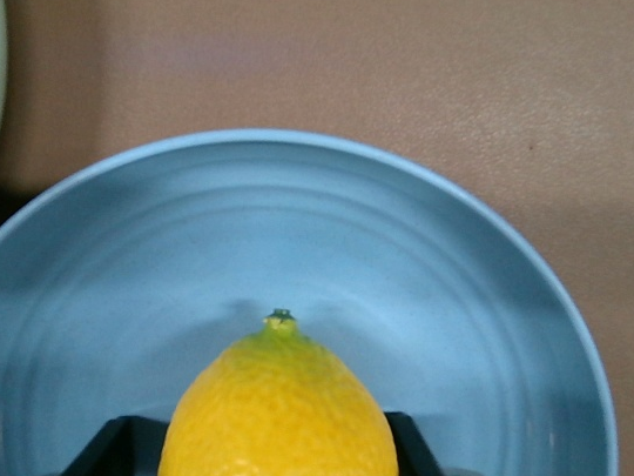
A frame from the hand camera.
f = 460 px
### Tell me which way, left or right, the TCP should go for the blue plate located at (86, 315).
left

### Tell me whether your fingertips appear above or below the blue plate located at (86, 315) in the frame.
below

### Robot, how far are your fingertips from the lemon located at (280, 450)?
about 0.077m

